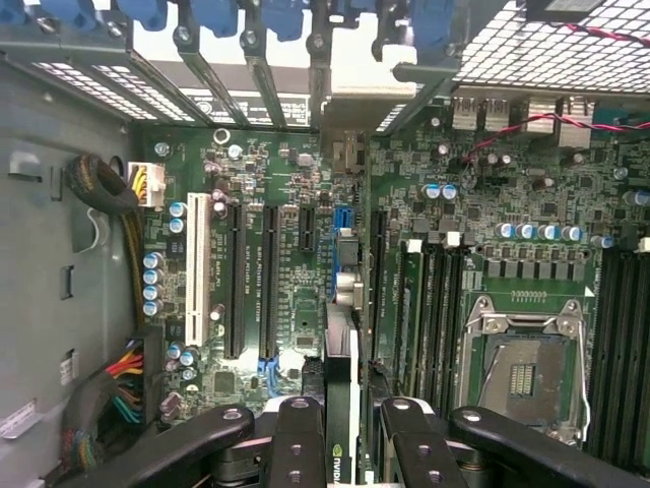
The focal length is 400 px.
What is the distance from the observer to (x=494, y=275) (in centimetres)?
23.3

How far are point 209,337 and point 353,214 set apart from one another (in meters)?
0.112

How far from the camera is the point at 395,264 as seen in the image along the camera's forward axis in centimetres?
23.6

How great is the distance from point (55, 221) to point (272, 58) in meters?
0.114

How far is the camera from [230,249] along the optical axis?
234 millimetres

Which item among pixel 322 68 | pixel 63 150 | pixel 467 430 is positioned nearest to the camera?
pixel 467 430

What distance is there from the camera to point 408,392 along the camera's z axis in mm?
242

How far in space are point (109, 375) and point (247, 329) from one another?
0.076 m

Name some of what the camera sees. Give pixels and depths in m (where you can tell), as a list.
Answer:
- green motherboard (274, 164): 0.232 m
- CPU socket (523, 365): 0.244 m
- gpu (344, 357)

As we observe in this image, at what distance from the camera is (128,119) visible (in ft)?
0.701

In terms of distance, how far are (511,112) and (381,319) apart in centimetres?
13.7

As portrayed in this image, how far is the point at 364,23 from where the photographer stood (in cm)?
11.8

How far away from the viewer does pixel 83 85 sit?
15.8 cm

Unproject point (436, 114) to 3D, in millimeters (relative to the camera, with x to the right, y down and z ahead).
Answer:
(64, -76, 226)

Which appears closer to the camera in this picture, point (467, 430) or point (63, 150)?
point (467, 430)

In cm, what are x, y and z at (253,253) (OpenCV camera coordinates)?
(-4.1, 0.3, 23.5)

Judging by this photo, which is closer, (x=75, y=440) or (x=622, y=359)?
(x=75, y=440)

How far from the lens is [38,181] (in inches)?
6.04
